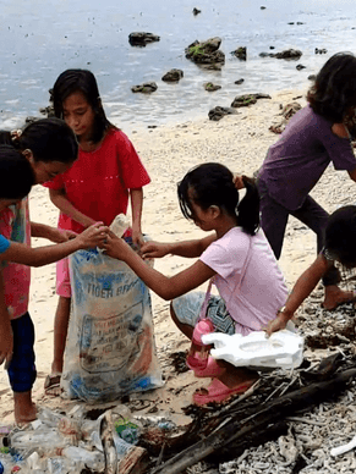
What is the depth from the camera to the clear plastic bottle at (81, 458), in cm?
350.0
